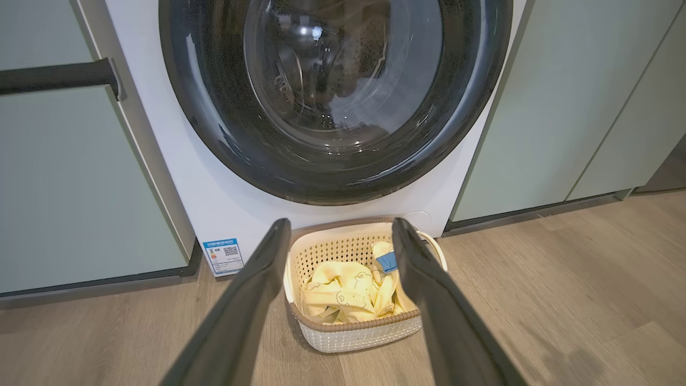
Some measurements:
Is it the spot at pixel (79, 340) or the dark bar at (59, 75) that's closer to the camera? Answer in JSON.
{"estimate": "dark bar at (59, 75)"}
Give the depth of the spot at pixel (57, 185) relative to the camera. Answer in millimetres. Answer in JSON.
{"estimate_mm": 390}
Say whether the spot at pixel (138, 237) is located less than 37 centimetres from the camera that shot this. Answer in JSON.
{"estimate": false}
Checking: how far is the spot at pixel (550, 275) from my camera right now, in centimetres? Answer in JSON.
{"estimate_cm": 67.5}
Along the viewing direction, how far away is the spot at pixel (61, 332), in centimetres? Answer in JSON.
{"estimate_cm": 52.3}
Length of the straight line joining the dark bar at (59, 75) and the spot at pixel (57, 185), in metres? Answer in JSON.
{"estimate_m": 0.181}
